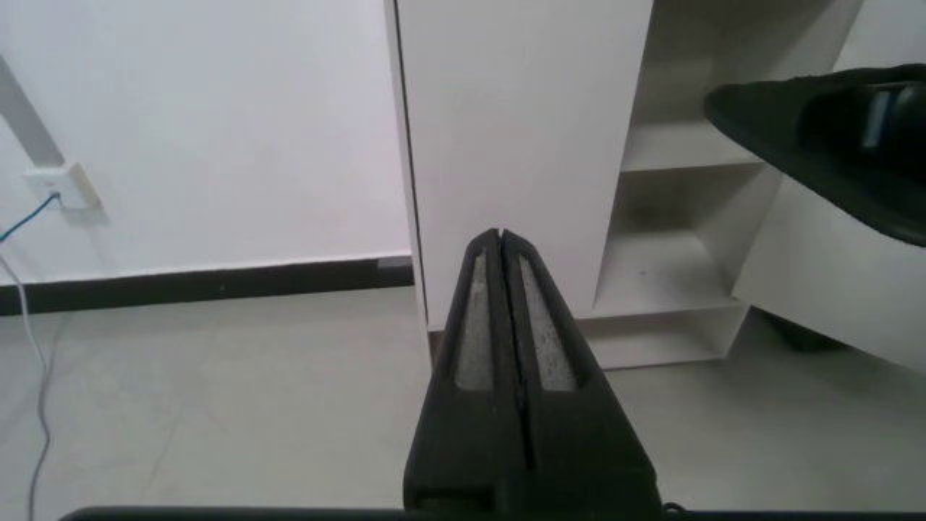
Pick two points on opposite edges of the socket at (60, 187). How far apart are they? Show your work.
True size ≈ 7.6 cm
Endpoints: (58, 167), (64, 209)
Apparent size = √((64 - 58)² + (209 - 167)²) = 42 px
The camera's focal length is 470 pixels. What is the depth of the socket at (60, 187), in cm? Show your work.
Distance from the camera = focal length × true size / apparent size = 470 × 7.6 / 42 = 85.0 cm
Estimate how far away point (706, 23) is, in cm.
76.7
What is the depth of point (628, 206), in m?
0.976
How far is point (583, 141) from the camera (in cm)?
58.5
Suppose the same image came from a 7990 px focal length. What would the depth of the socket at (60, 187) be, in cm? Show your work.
Distance from the camera = focal length × true size / apparent size = 7990 × 7.6 / 42 = 1445.8 cm
